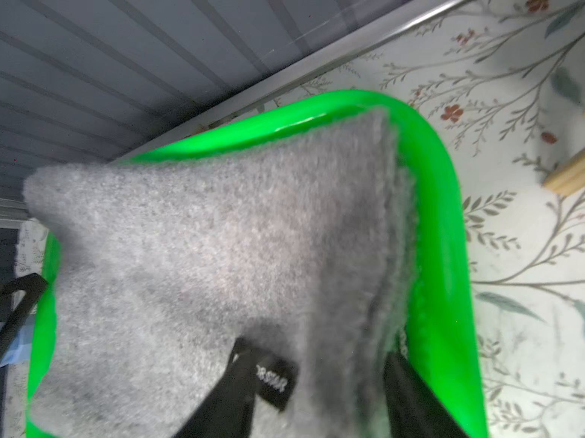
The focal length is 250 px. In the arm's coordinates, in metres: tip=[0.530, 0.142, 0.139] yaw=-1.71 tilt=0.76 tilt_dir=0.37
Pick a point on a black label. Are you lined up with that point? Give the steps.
Black label: at (275, 385)
Going straight down, the gripper lands at: (390, 315)
Gap right in the image ≈ -0.043 m
Gap up in the image ≈ -0.023 m
Image right, in the arm's axes = (cos(yaw), sin(yaw)) = (cos(-1.71), sin(-1.71)) = (-0.139, -0.990)
Image up, in the arm's axes = (-sin(yaw), cos(yaw)) = (0.990, -0.139)
Move = gap right · image right + gap up · image up = -0.043 · (-0.139, -0.990) + (-0.023) · (0.990, -0.139) = (-0.017, 0.046) m
Target = tip + move = (0.530, 0.142) + (-0.017, 0.046) = (0.513, 0.188) m
Length of the move = √((-0.017)² + 0.046²) = 0.049 m
Lined up (within 0.02 m)? 0.049 ≥ 0.02, so no
